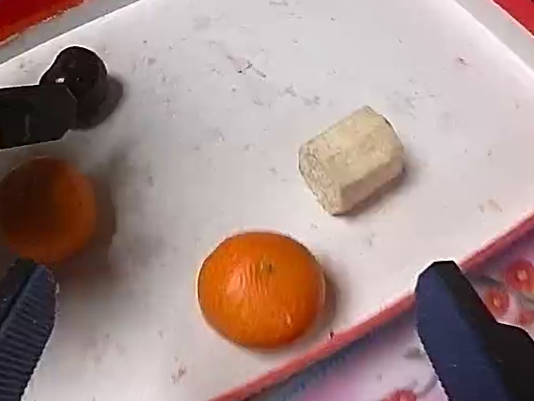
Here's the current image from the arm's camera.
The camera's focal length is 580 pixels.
If the pale cane chunk and the large orange located at (260, 288) traded places, would the pale cane chunk end up to the right or left of the large orange located at (260, 288)? Answer: left
Suppose a light puff of air blows the pale cane chunk slightly toward the camera's left. Do the pale cane chunk and the large orange located at (260, 288) end up closer together or further apart? Answer: closer together
